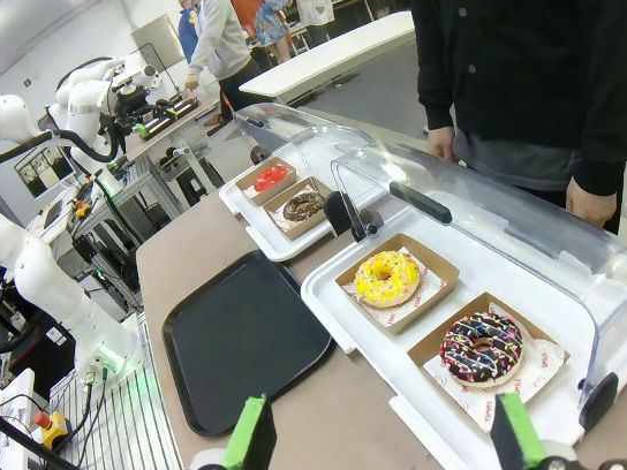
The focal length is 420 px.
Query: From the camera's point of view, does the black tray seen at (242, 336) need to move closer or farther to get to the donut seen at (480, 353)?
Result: closer
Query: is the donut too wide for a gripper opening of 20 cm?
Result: no
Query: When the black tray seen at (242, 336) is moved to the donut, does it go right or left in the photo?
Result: right
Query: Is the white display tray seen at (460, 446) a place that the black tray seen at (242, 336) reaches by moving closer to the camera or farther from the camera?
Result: closer
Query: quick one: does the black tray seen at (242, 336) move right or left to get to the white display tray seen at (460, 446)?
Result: right
